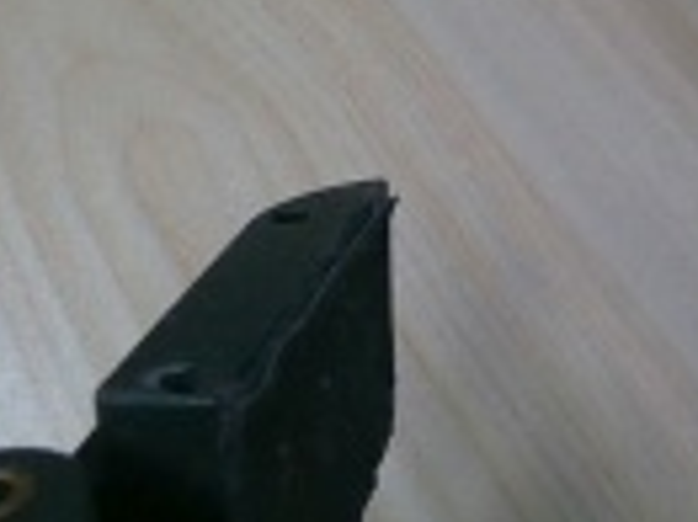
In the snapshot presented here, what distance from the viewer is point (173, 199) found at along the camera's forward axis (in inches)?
5.88

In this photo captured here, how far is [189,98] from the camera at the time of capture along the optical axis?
15.4 centimetres

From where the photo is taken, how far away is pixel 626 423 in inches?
4.97

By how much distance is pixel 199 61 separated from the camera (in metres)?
0.157

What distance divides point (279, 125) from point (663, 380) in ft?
0.190

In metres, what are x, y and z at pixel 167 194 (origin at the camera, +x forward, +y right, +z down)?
(0.150, -0.021, -0.008)

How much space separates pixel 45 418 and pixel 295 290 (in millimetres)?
69

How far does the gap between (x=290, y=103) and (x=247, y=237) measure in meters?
0.062

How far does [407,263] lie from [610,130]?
0.030 meters

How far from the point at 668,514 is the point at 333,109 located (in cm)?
6.5

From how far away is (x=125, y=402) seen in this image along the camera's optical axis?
0.071m

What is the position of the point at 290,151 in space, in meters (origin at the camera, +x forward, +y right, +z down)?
(0.148, -0.007, -0.014)

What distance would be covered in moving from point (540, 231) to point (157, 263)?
4.6 centimetres

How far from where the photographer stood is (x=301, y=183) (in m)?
0.146

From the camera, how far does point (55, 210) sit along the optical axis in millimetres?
153

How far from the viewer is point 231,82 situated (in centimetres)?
15.4

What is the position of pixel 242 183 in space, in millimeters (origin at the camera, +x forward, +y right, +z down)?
(148, -12, -10)

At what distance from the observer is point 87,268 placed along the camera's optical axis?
0.148 metres
